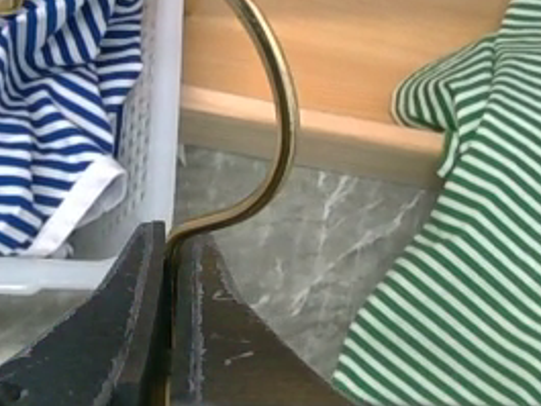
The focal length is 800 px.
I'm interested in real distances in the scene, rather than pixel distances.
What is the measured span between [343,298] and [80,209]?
0.193 meters

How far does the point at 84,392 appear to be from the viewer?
7.5cm

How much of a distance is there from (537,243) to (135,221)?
241 mm

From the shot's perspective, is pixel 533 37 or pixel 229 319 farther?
pixel 533 37

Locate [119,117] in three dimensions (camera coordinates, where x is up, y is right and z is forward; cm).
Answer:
(5.0, -8.8, 45.6)

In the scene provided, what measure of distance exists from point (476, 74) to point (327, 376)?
0.697 ft

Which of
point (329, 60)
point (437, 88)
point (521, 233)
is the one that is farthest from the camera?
point (329, 60)

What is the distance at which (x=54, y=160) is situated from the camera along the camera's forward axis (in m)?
0.398

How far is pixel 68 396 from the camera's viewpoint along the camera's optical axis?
73mm

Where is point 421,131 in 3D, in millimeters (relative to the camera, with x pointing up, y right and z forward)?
(46, 95, 511)

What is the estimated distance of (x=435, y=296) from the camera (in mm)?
475

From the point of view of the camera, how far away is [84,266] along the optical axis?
37.8cm

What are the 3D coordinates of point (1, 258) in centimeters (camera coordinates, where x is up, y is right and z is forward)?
(-2.6, -12.8, 37.2)

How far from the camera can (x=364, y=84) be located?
1.867 ft

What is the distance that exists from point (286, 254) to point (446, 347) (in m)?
0.112

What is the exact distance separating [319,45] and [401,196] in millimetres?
122

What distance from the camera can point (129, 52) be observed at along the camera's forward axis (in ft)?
1.472

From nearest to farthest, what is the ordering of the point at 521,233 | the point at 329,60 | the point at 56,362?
the point at 56,362, the point at 521,233, the point at 329,60

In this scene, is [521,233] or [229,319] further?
[521,233]

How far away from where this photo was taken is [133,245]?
131 millimetres

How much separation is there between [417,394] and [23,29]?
29.1 centimetres

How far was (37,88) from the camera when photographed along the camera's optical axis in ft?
1.349
